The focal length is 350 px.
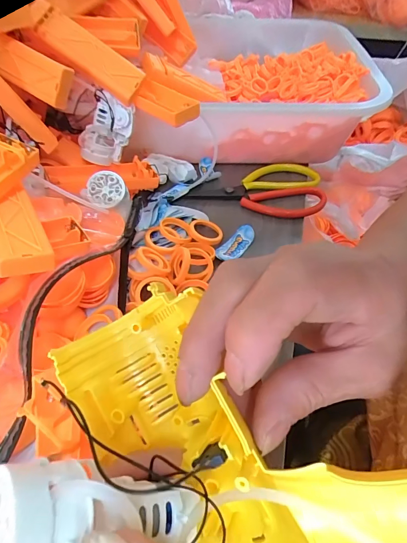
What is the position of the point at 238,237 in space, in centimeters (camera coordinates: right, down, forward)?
(3.6, -3.4, 35.1)

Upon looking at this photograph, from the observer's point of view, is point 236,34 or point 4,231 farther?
point 236,34

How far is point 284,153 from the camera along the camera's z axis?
41.7 cm

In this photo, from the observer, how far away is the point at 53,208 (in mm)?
296

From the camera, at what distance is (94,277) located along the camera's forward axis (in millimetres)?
285

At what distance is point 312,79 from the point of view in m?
0.43

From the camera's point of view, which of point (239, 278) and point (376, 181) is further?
point (376, 181)

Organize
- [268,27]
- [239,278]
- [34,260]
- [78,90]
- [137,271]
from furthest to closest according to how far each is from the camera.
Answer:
[268,27] > [78,90] > [137,271] > [34,260] > [239,278]

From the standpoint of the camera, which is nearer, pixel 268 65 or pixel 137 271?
pixel 137 271

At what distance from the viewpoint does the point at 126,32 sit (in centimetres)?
34.0

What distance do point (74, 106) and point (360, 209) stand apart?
538mm

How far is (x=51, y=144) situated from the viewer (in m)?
0.30

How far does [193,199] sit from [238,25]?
1.130 feet

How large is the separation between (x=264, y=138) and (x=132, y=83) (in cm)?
15.9

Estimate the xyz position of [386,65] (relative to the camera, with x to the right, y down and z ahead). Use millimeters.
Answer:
(340, -383, 651)

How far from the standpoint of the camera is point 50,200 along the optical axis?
297 mm

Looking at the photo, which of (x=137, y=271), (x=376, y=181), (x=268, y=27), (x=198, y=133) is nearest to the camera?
(x=137, y=271)

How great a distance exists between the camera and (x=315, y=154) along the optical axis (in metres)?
0.42

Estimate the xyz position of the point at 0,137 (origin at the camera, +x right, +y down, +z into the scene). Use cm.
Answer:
(-14.3, -9.4, 24.7)

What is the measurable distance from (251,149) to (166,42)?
0.16 m

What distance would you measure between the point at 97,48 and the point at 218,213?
19.2 centimetres

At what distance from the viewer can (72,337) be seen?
26.8 cm

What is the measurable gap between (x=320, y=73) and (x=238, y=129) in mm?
146
